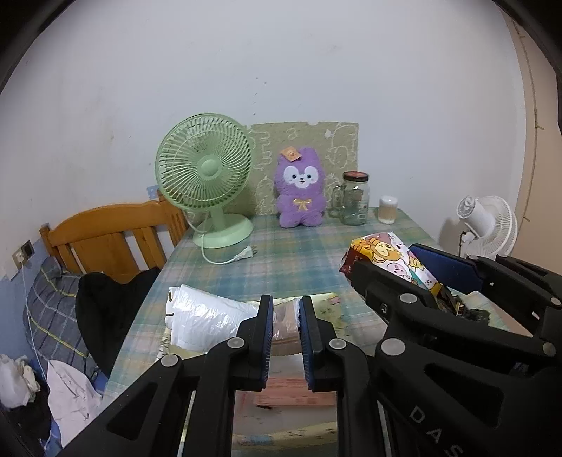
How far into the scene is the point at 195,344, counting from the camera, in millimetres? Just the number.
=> 103
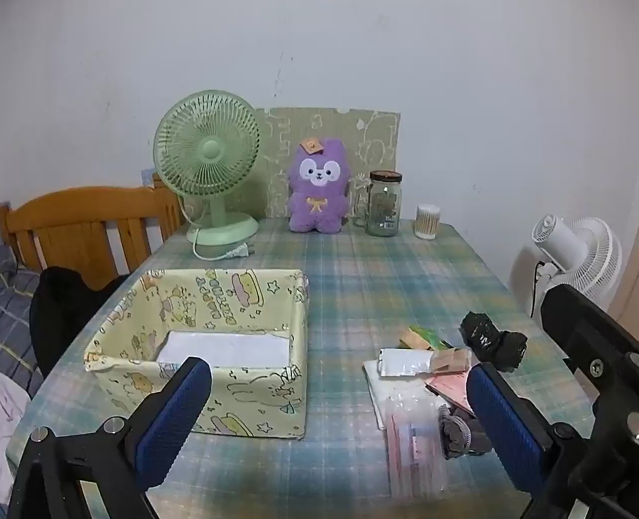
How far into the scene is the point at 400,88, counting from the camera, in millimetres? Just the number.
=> 654
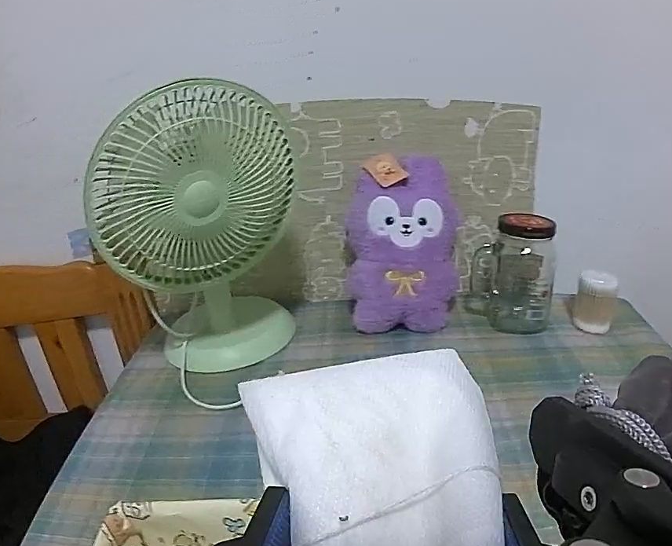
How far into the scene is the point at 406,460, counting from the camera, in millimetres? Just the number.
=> 111
